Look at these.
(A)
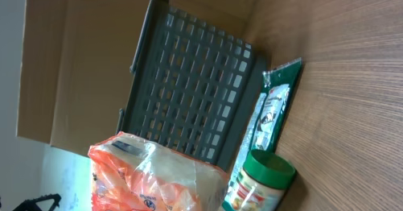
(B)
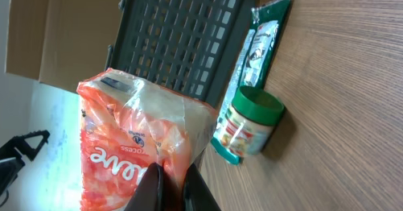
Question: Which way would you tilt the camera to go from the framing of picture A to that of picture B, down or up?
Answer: Down.

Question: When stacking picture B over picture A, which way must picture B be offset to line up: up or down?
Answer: Down.

